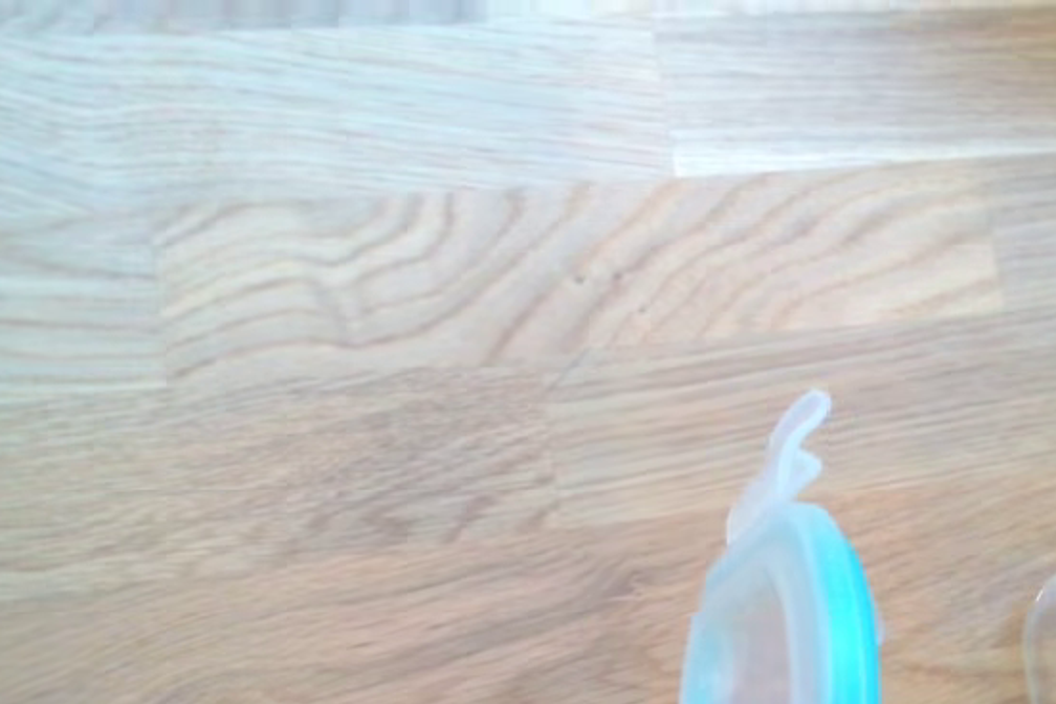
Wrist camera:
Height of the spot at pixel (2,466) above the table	0.0cm
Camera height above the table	31.8cm
